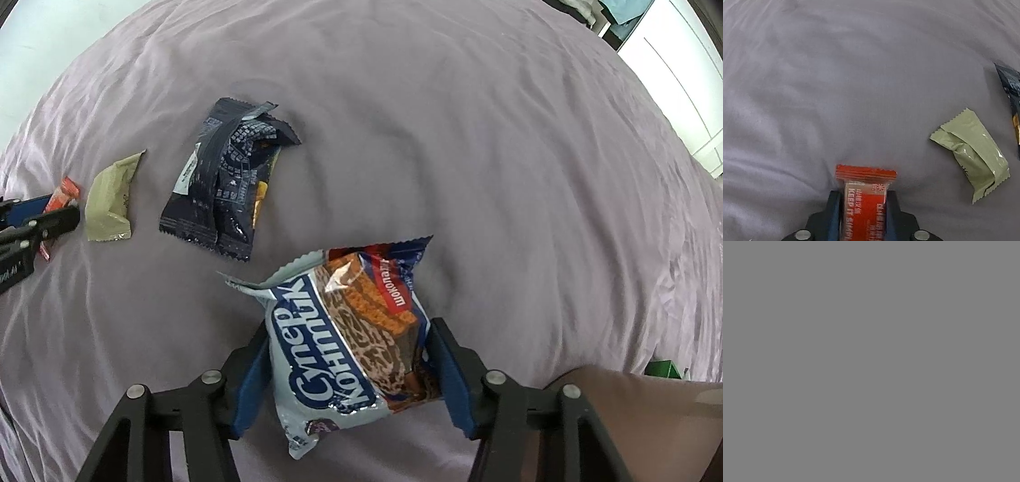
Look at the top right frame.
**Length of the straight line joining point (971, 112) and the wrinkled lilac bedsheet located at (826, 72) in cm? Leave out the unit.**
10.1

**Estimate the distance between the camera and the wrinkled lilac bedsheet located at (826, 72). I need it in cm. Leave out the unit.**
13.3

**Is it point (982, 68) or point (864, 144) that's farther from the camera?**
point (982, 68)

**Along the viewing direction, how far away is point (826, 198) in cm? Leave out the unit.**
9.6

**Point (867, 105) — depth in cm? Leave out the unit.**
12.2

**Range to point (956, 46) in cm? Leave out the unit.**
15.3

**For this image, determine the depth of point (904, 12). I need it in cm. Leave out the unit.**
17.2

